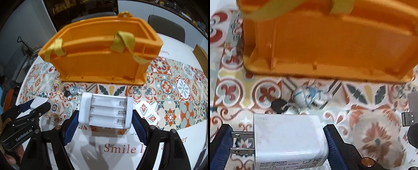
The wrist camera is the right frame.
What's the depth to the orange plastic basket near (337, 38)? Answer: 202 mm.
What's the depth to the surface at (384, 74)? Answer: 282 mm.
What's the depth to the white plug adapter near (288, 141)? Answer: 99 mm.
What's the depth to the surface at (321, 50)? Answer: 224 mm.
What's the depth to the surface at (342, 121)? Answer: 242 mm.
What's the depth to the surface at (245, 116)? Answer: 210 mm.
